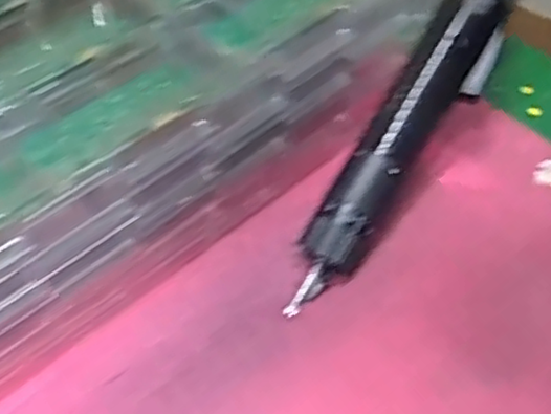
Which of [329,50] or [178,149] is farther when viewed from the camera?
[329,50]

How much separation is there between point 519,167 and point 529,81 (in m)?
0.084

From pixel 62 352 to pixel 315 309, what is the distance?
0.415 feet

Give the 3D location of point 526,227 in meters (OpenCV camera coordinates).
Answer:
(0.142, 0.012, 0.405)

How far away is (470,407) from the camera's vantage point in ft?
1.143

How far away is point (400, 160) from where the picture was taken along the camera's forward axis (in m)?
0.390

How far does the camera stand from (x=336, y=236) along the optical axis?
385 mm

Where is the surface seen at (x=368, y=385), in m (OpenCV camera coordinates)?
(0.046, 0.087, 0.357)

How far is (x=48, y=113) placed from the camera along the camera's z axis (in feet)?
1.274

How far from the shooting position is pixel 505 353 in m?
0.363

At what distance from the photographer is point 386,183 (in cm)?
38.7

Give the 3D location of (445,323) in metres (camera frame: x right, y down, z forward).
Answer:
(0.088, 0.060, 0.374)

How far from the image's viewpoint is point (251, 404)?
1.167 ft

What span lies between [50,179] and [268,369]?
13.7 centimetres

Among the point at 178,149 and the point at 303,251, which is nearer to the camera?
the point at 178,149

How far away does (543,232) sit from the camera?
15.90 inches

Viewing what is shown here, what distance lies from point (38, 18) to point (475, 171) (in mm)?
272

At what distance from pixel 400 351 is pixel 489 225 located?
94mm

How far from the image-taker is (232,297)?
15.56 inches
